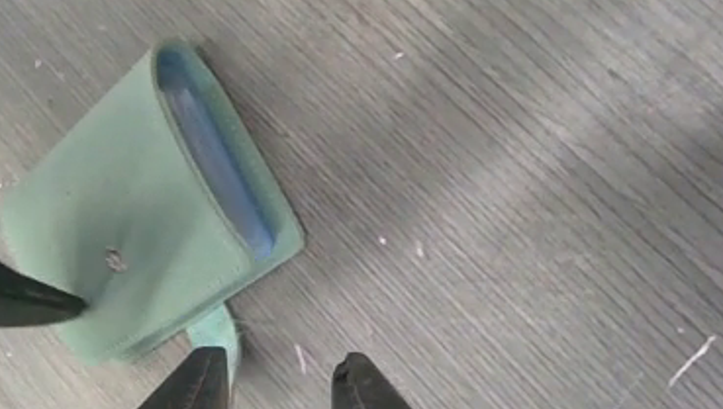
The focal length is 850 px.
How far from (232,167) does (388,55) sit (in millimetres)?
58

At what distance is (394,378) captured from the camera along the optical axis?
0.247 m

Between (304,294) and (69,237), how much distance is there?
89mm

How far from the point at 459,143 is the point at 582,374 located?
0.221 feet

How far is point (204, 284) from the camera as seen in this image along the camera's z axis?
25.3cm

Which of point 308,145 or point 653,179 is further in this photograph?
point 308,145

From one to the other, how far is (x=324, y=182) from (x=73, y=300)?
0.095 metres

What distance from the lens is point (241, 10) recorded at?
25.2 cm

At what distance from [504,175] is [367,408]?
0.396ft

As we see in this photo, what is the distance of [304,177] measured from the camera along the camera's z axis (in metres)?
0.251

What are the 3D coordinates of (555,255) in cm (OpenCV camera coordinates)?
(4.8, 1.3, 21.7)

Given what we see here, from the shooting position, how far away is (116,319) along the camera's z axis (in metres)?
0.280

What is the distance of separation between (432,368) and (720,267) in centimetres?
8.1

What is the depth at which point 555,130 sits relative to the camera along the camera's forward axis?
21.2 cm

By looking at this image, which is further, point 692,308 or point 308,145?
point 308,145

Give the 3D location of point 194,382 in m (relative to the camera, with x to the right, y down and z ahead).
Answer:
(-0.024, 0.026, 0.120)

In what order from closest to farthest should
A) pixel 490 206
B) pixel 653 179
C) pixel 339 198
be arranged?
pixel 653 179, pixel 490 206, pixel 339 198

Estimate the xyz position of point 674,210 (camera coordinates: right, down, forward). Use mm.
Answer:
(72, 2, 201)

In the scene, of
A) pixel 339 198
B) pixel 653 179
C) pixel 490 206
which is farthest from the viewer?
pixel 339 198

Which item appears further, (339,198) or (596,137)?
(339,198)

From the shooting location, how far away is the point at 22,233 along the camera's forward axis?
0.303m

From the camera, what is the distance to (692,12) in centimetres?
19.3

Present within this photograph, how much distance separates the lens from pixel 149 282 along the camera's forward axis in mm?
266
